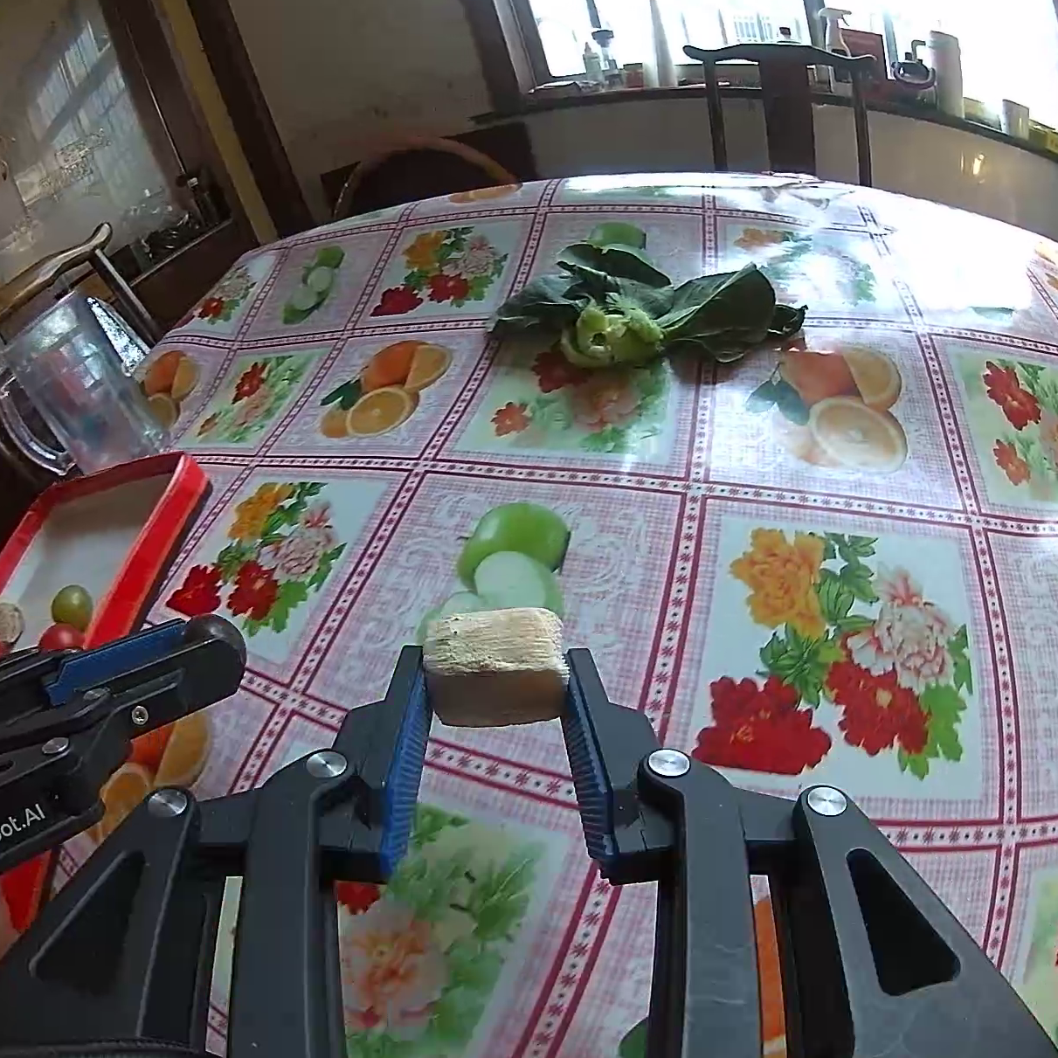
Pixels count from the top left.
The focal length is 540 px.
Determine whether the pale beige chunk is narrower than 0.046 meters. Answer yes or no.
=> yes
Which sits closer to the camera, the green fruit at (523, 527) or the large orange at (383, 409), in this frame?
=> the green fruit
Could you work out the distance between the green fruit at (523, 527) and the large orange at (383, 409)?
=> 0.132 meters
